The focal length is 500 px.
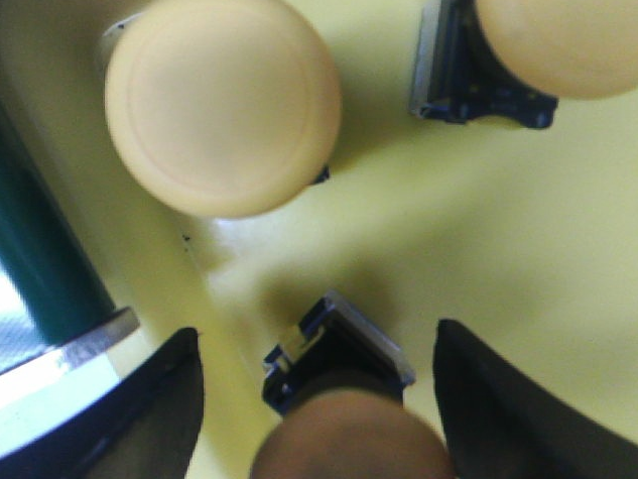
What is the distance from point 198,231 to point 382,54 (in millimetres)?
80

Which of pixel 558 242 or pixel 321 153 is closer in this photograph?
pixel 321 153

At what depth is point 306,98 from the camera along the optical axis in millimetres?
79

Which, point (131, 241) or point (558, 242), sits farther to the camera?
point (558, 242)

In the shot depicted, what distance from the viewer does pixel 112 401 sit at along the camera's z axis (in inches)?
3.22

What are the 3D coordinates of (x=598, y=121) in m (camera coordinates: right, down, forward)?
(0.087, -0.037, 0.155)

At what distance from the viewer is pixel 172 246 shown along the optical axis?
153mm

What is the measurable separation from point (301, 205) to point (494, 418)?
3.59 inches

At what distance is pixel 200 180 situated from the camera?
81 millimetres

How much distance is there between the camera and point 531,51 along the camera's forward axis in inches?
3.15

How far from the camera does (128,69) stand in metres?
0.08

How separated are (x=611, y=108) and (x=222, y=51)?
0.13m

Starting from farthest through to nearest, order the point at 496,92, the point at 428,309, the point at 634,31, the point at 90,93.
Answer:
the point at 428,309 → the point at 90,93 → the point at 496,92 → the point at 634,31

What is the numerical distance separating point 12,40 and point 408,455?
126 mm

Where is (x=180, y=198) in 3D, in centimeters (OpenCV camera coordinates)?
(-2.3, -0.7, 8.2)

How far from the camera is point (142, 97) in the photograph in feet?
0.26

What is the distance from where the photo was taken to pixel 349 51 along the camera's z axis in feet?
0.50

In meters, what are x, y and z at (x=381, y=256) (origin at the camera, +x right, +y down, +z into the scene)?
(0.020, 0.006, 0.161)

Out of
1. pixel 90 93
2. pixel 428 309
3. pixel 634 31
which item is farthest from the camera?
pixel 428 309

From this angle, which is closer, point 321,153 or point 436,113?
point 321,153

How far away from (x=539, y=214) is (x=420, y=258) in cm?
4.0

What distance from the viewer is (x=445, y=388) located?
107 millimetres
